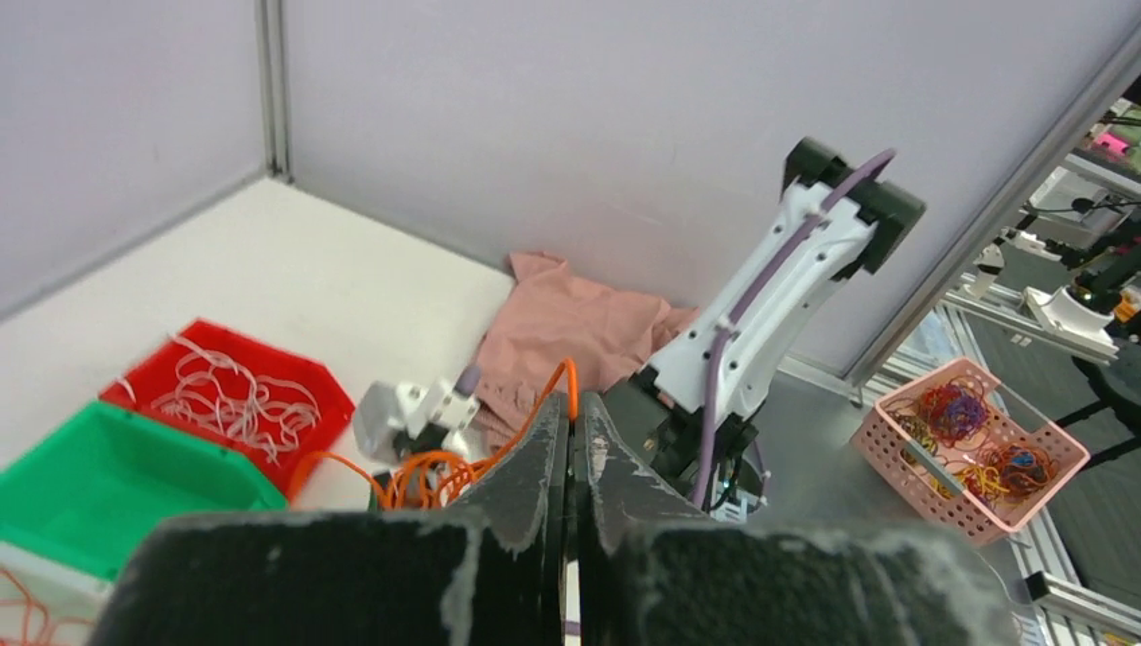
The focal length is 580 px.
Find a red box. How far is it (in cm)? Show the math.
Position in the image: (152, 377)
Edge pixels: (155, 352), (331, 443)
Apparent size = sqrt((331 - 155)**2 + (443 - 352)**2) = 198 px
Actual size ~ 18.3 cm
Depth = focal length * actual size / apparent size = 580 * 18.3 / 198 = 53.6 cm
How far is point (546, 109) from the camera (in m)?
0.819
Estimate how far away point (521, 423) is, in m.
0.657
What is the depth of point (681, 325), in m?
0.893
